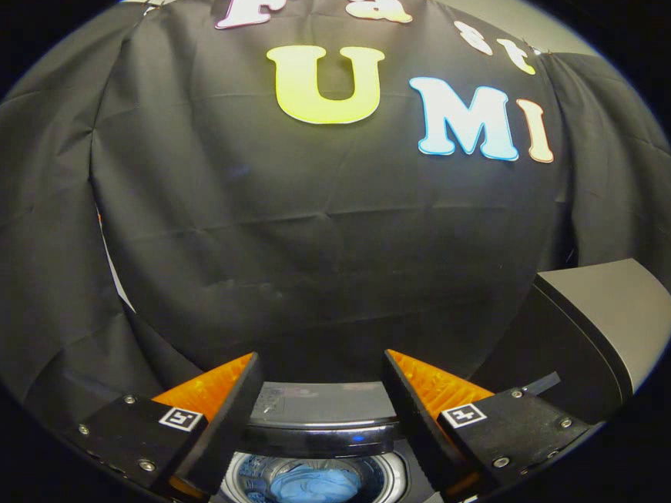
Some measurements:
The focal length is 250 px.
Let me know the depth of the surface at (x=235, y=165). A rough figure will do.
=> 54 cm.
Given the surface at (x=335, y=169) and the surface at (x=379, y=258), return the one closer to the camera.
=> The surface at (x=335, y=169).
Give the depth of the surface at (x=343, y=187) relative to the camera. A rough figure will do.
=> 63 cm.
